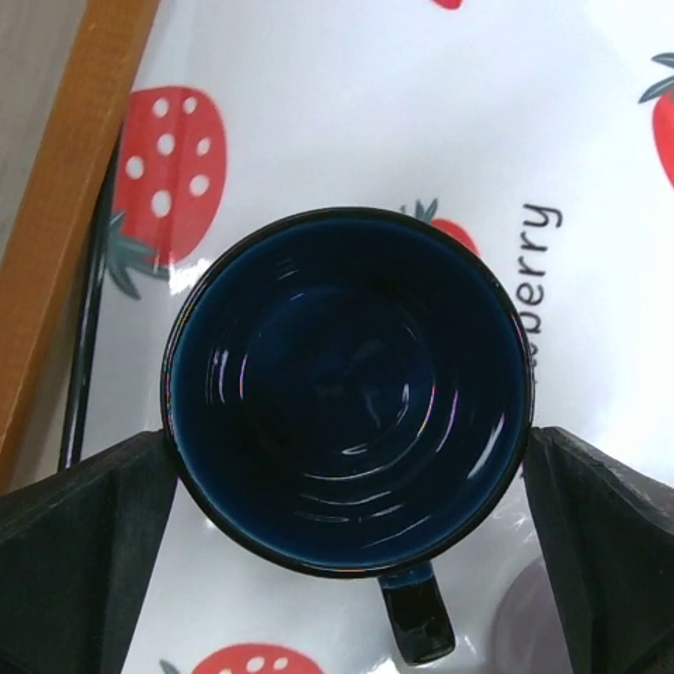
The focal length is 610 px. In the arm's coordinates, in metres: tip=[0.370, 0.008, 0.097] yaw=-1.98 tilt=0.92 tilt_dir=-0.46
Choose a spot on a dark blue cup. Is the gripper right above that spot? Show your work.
Dark blue cup: pixel (348, 391)
Where the gripper would land: (350, 439)
Offset right in the image ≈ -0.002 m
Offset up in the image ≈ 0.014 m
Image right, in the arm's axes = (cos(yaw), sin(yaw)) = (cos(-1.98), sin(-1.98)) = (-0.398, -0.917)
Image up, in the arm's axes = (-sin(yaw), cos(yaw)) = (0.917, -0.398)
Move = offset right × image right + offset up × image up = -0.002 × (-0.398, -0.917) + 0.014 × (0.917, -0.398) = (0.014, -0.004) m
New position = tip + move = (0.370, 0.008) + (0.014, -0.004) = (0.384, 0.004) m
Distance to move = √(0.014² + (-0.004)²) = 0.015 m
Lined up (within 0.02 m)? 0.015 < 0.02, so yes
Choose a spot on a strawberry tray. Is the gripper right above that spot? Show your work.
Strawberry tray: pixel (652, 350)
Where the gripper would land: (350, 439)
Offset right in the image ≈ 0.122 m
Offset up in the image ≈ 0.031 m
Image right, in the arm's axes = (cos(yaw), sin(yaw)) = (cos(-1.98), sin(-1.98)) = (-0.398, -0.917)
Image up, in the arm's axes = (-sin(yaw), cos(yaw)) = (0.917, -0.398)
Move = offset right × image right + offset up × image up = 0.122 × (-0.398, -0.917) + 0.031 × (0.917, -0.398) = (-0.020, -0.124) m
New position = tip + move = (0.370, 0.008) + (-0.020, -0.124) = (0.350, -0.116) m
Distance to move = √((-0.020)² + (-0.124)²) = 0.126 m
Lined up (within 0.02 m)? 0.126 ≥ 0.02, so no
